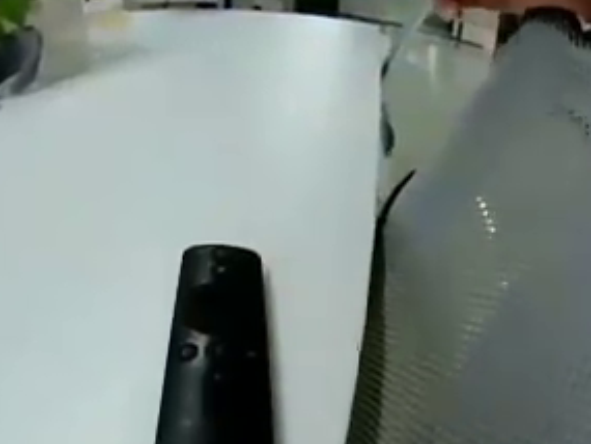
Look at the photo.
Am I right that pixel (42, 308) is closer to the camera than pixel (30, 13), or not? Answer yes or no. Yes
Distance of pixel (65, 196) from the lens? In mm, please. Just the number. 252
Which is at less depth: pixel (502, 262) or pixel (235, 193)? pixel (502, 262)
